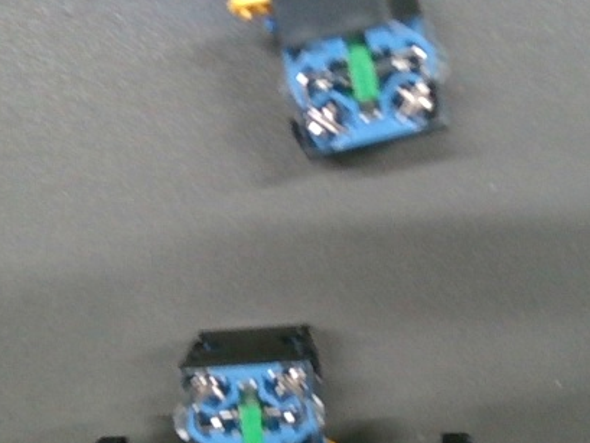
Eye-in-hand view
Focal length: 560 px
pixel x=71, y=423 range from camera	17 centimeters.
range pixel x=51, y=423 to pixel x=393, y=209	12 centimeters.
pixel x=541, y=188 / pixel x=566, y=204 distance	1 centimeter.
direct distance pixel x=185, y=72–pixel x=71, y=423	11 centimeters.
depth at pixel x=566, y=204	16 centimeters.
